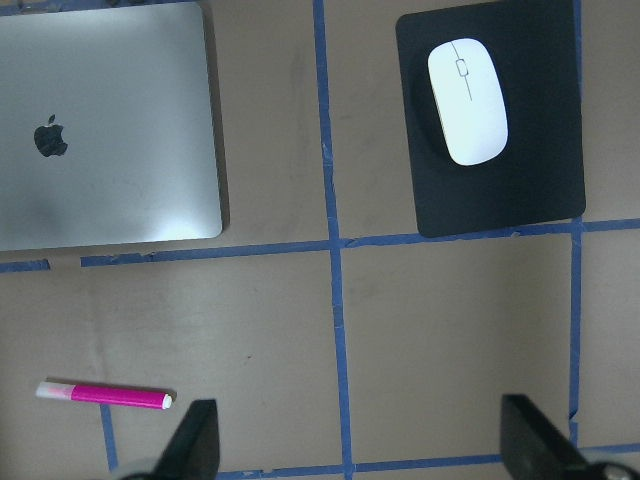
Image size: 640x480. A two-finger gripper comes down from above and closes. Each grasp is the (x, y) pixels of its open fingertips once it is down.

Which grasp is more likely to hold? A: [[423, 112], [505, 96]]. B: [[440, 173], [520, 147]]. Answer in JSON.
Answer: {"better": "A", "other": "slips"}

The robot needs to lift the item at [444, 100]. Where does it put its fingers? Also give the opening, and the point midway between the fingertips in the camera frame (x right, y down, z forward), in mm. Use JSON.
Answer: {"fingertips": [[422, 116], [505, 91]], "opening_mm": 79, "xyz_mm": [128, -124, 429]}

